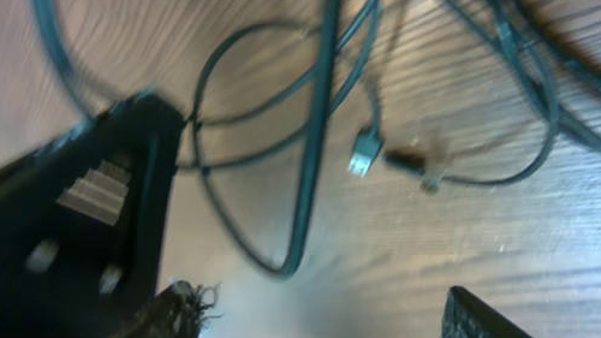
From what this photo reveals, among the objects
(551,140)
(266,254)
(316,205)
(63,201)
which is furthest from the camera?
(266,254)

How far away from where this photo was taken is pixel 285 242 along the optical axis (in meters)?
0.355

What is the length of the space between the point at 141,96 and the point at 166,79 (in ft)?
0.670

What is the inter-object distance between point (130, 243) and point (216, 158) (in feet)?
0.693

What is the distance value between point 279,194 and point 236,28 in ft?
0.437

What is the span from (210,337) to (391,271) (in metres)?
0.461

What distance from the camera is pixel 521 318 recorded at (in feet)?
0.782

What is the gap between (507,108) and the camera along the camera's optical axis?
177mm

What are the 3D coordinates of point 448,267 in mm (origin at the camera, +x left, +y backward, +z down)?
(-98, -253, 65)

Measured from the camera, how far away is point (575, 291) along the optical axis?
0.674ft

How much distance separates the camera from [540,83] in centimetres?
16.2

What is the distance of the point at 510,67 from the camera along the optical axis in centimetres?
16.6

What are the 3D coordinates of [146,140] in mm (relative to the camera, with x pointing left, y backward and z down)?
(54, -140, -10)

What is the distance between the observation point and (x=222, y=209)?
39.2 cm

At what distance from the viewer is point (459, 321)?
8.4 centimetres

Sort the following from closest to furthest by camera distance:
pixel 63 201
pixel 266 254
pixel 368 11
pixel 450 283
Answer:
pixel 63 201
pixel 368 11
pixel 450 283
pixel 266 254

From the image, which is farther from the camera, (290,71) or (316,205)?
(316,205)

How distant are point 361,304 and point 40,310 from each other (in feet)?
0.868

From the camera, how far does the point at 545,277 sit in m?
0.212

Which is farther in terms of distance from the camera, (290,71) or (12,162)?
(290,71)

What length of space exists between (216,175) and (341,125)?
6.33 inches

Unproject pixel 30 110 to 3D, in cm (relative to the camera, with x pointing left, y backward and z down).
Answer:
(38.1, -57.3, -8.4)

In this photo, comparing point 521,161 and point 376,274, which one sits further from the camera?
point 376,274
